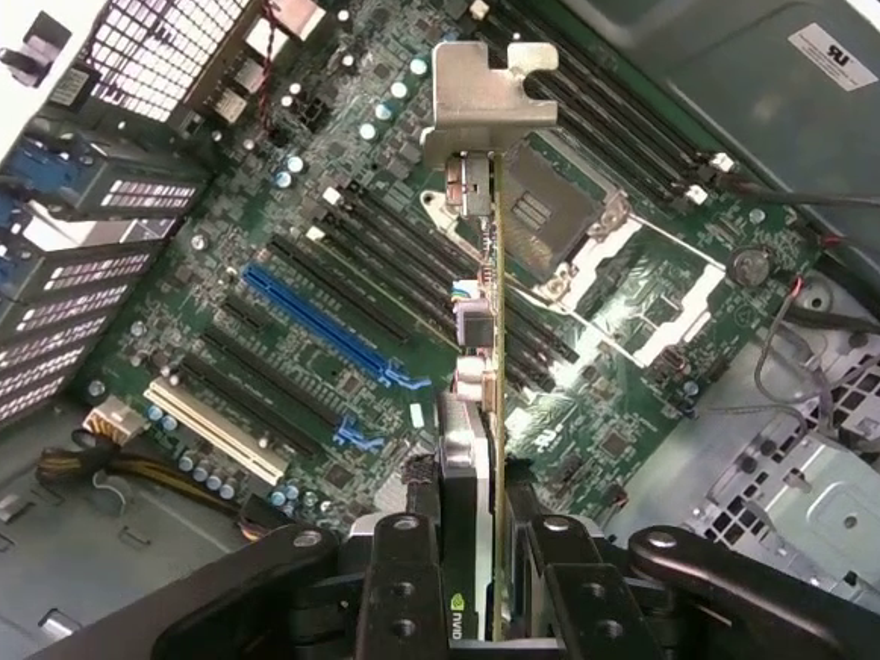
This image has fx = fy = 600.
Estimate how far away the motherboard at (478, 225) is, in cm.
32.3
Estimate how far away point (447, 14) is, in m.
0.30
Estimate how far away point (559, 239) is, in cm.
31.8
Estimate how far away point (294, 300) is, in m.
0.31
